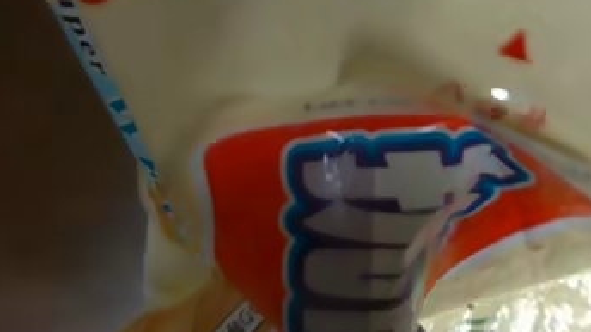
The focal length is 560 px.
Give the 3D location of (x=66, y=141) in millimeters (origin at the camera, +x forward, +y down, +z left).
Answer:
(167, -7, 64)

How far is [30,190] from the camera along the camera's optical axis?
0.589 feet

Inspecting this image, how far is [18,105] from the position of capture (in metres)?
0.17

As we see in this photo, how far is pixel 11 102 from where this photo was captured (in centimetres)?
16.9

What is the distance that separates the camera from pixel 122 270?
17.9 centimetres

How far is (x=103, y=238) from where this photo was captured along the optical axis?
0.18 m

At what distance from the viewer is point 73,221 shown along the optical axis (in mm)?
178

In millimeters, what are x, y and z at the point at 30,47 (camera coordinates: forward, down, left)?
(159, -32, 70)

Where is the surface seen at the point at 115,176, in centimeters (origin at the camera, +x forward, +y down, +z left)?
(16.6, 0.3, 5.0)

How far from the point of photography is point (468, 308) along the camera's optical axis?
0.12m

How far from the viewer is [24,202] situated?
182mm

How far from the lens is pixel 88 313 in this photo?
19.2 cm
